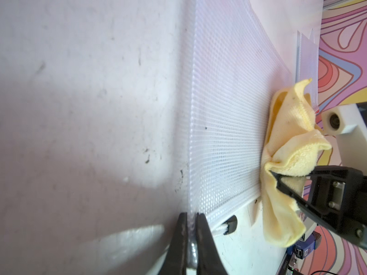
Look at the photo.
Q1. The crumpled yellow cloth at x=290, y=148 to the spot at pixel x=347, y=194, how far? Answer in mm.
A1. 72 millimeters

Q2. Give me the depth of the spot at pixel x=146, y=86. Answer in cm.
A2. 7.0 centimeters

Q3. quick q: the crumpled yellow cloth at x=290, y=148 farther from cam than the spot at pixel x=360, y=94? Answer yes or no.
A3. no

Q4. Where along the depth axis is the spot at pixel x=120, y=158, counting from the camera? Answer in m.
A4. 0.067 meters

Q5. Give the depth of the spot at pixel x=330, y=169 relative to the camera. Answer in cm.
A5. 16.1 centimeters

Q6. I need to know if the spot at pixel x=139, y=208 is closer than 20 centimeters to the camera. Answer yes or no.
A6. yes

